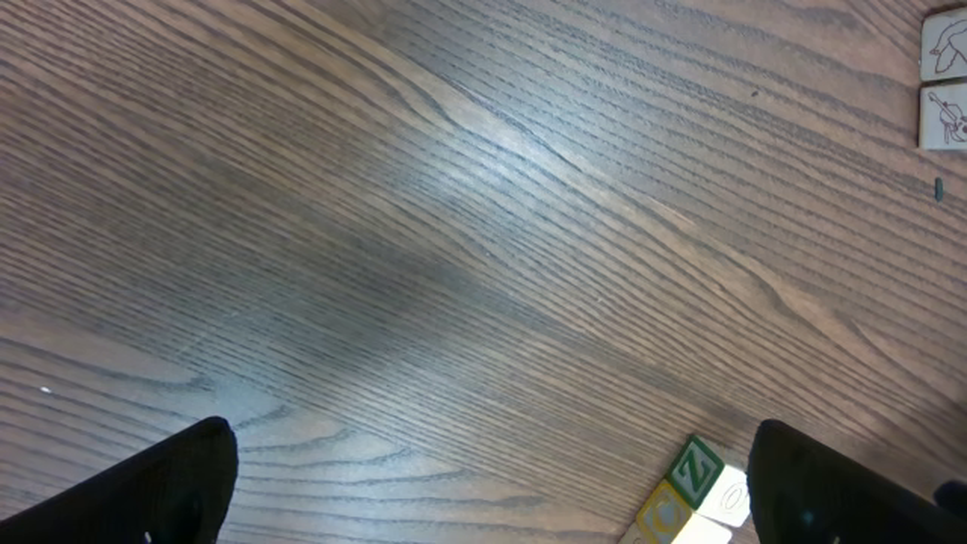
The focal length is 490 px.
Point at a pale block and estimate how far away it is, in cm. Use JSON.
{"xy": [942, 97], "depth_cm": 23.4}
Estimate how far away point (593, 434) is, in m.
0.261
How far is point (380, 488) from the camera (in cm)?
24.6
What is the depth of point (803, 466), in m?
0.077
